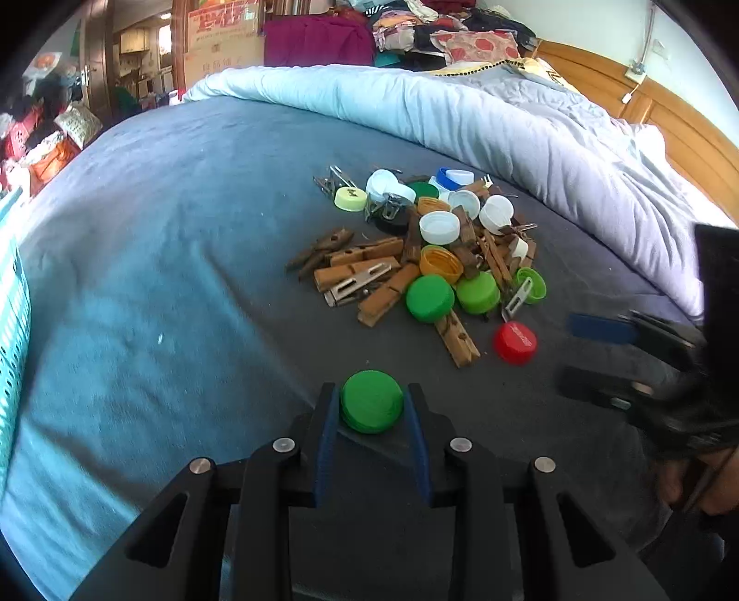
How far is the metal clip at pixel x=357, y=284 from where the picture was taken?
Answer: 17.7 centimeters
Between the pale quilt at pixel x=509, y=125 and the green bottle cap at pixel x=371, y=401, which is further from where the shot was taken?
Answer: the pale quilt
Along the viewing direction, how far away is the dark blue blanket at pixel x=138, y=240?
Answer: 18.6 centimeters
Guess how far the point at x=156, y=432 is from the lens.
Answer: 10.0 centimeters
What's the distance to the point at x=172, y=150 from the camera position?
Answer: 33.2 centimeters
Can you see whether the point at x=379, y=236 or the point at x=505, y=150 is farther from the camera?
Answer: the point at x=505, y=150
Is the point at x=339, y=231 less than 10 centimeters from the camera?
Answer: no
